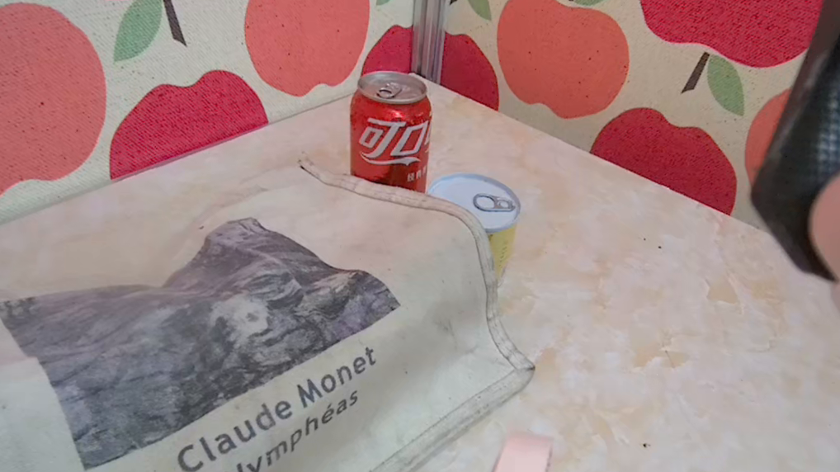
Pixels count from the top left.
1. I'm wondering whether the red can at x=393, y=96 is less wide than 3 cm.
No
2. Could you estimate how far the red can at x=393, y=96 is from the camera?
421 mm
